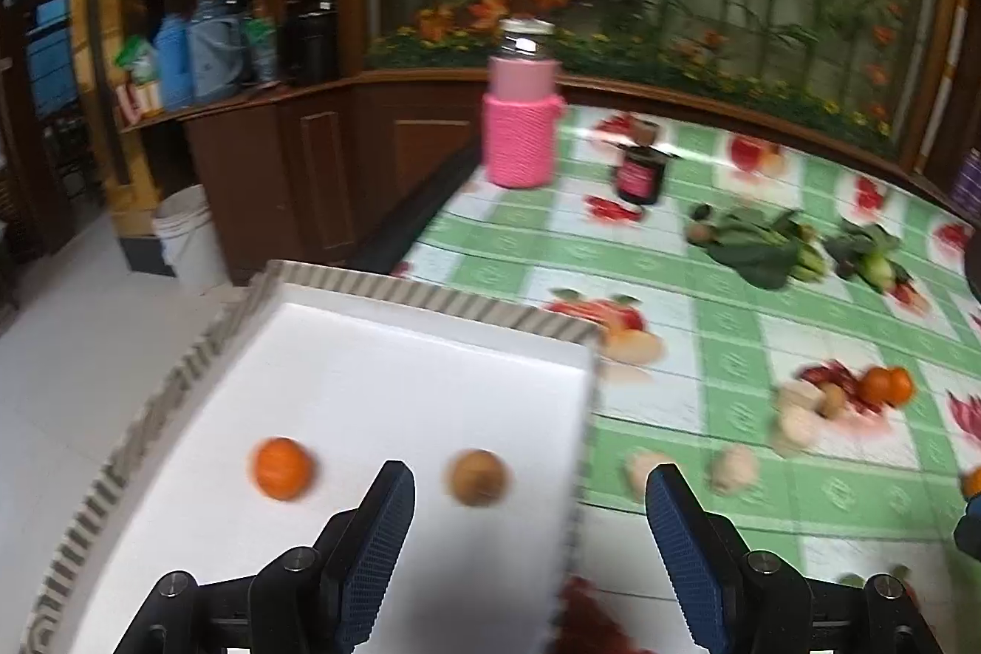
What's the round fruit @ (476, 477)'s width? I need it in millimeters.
31 mm
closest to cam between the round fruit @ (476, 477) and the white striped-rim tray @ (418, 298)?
The round fruit
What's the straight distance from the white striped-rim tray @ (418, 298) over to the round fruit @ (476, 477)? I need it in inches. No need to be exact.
5 in
